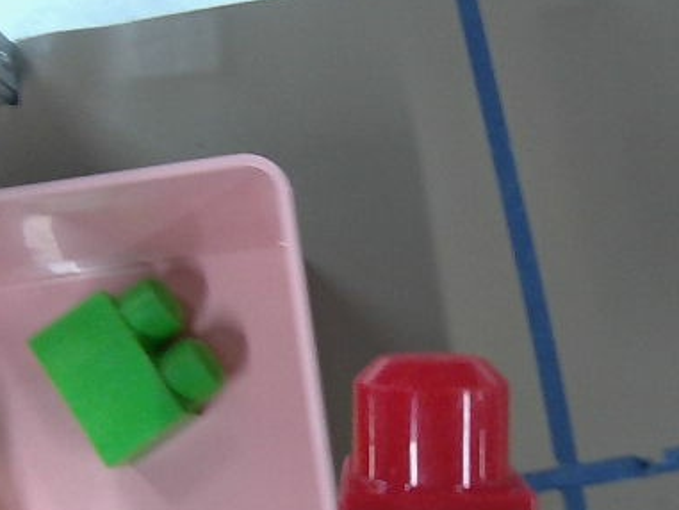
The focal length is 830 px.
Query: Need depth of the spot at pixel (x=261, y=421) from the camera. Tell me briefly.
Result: The z-distance from the camera to the spot at pixel (x=261, y=421) is 362 mm.
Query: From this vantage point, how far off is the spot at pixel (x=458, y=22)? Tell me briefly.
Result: The estimated depth of the spot at pixel (x=458, y=22) from the camera is 392 mm.
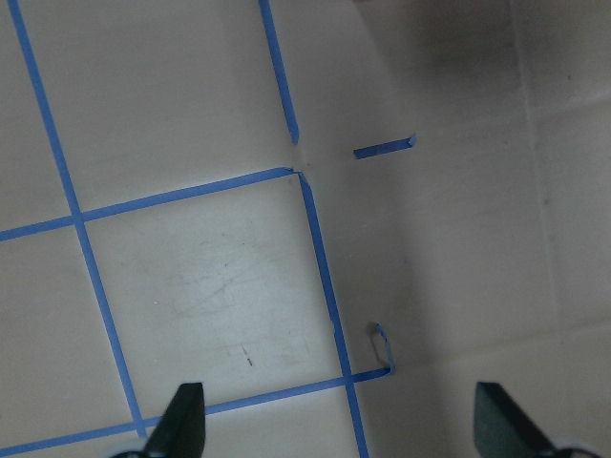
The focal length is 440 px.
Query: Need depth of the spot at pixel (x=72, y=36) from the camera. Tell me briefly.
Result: The z-distance from the camera to the spot at pixel (x=72, y=36) is 437 mm.
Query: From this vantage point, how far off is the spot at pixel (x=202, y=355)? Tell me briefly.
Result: The estimated depth of the spot at pixel (x=202, y=355) from the camera is 486 mm.
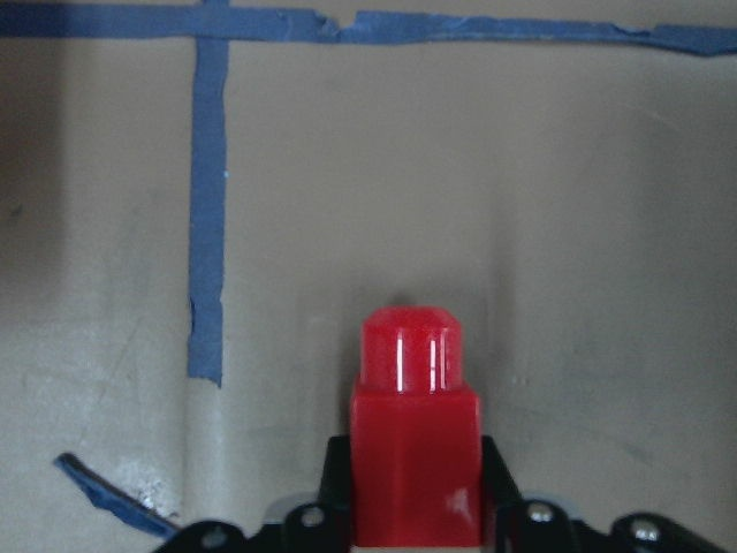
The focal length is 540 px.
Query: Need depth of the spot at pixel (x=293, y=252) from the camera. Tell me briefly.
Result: The z-distance from the camera to the spot at pixel (x=293, y=252) is 159 mm.
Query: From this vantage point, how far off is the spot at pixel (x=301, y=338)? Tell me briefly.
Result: The estimated depth of the spot at pixel (x=301, y=338) from the camera is 160 mm.
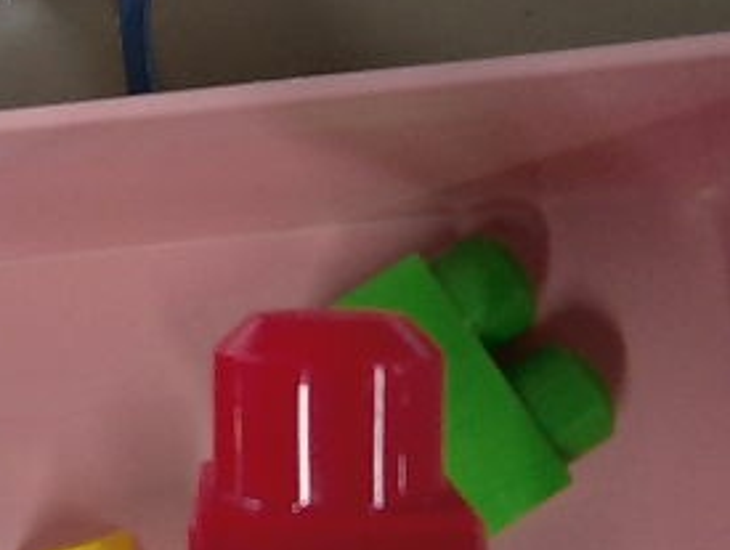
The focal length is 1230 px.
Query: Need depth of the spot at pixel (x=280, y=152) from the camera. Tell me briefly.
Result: The z-distance from the camera to the spot at pixel (x=280, y=152) is 255 mm.
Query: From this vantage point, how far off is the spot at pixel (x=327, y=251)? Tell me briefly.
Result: The estimated depth of the spot at pixel (x=327, y=251) from the camera is 322 mm.
